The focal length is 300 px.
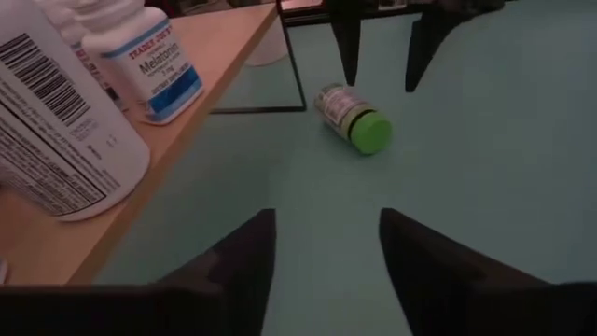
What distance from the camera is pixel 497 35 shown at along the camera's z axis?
0.45 meters

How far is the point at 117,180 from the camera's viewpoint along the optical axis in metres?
0.16

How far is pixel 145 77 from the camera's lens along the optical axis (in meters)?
0.18

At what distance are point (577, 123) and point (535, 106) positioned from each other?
4.3cm

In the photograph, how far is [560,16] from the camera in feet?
1.48

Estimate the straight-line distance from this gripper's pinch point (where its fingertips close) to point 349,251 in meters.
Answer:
0.18

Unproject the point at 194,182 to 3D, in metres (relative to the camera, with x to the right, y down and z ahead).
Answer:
(-0.138, 0.015, 0.390)

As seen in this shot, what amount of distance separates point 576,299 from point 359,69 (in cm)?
47.7

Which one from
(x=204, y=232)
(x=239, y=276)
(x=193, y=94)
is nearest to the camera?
(x=239, y=276)

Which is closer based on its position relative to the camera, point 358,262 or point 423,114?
point 358,262

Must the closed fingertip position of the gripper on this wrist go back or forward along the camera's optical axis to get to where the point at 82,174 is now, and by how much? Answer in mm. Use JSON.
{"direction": "forward", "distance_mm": 38}

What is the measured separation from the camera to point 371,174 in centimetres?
33.1

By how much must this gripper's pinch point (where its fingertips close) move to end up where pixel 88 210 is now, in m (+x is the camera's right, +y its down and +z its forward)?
(-0.122, 0.002, 0.047)

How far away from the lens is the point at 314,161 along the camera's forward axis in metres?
0.36

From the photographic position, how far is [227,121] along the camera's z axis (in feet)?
1.53

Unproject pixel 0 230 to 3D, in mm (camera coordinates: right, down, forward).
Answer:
(-177, 35, 176)

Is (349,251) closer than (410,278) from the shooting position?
No

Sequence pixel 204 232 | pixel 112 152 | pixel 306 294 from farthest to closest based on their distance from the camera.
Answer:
1. pixel 204 232
2. pixel 306 294
3. pixel 112 152

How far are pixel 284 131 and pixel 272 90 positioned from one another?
11.3 centimetres

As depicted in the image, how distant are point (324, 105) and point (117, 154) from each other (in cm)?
26.3

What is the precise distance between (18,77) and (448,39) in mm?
528

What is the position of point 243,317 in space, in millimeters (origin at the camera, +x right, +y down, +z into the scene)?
(-13, 34, 69)

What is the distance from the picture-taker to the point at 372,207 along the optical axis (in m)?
0.30

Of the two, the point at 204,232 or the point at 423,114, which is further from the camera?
the point at 423,114

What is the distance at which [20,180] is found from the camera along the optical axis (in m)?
0.14

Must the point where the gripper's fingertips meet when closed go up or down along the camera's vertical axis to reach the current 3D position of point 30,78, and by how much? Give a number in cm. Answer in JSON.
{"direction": "up", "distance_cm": 5.6}

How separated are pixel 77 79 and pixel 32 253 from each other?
0.317ft
